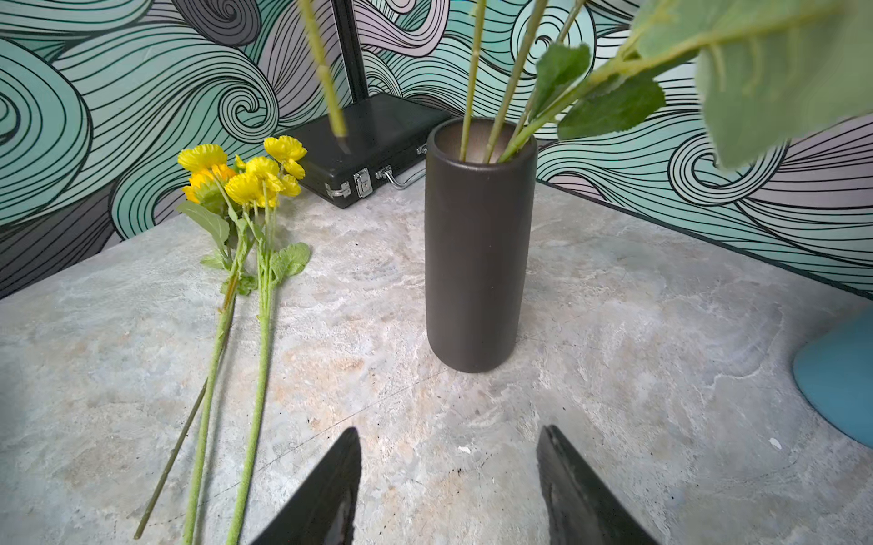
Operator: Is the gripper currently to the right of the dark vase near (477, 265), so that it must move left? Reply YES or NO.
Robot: NO
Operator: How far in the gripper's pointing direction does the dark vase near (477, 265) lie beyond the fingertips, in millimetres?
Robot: 148 millimetres
